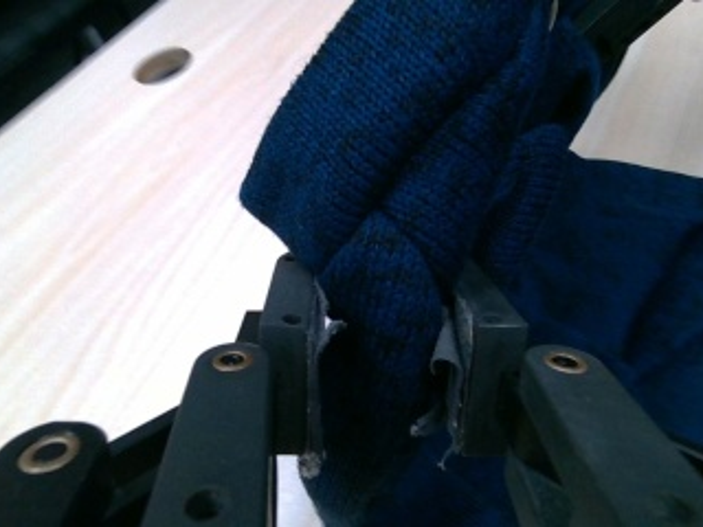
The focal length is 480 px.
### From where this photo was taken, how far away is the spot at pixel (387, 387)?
8.7 cm

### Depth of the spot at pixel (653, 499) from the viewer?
4.9 cm

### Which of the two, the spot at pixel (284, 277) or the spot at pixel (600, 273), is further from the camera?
the spot at pixel (600, 273)

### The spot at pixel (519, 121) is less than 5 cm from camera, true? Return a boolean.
false

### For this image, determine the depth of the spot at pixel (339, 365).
9.2 cm

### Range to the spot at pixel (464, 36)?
8.7 cm

